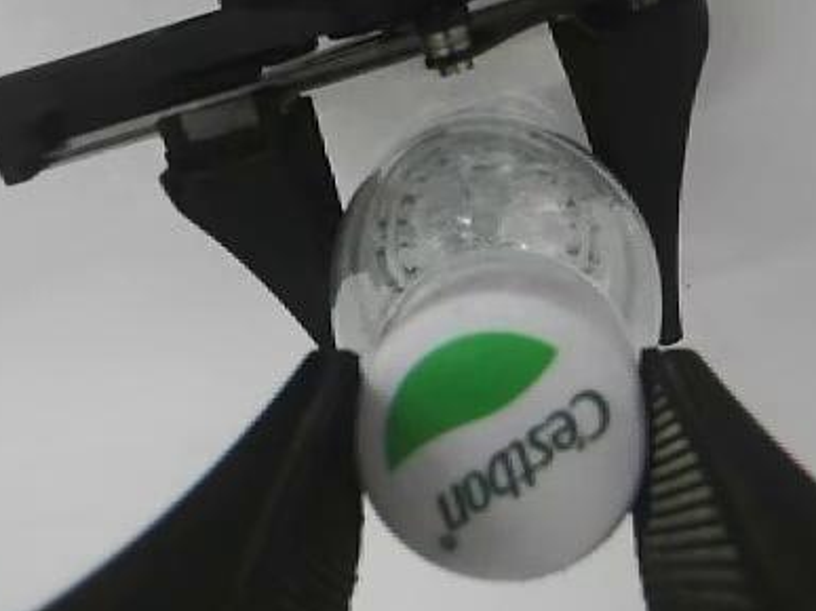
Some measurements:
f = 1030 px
Quick check: the white cap wider than 70 millimetres? True or false?
Answer:
False.
Estimate the camera's range to the white cap. [millimeters] A rough figure will do. Spell it out.
Answer:
One hundred one millimetres.
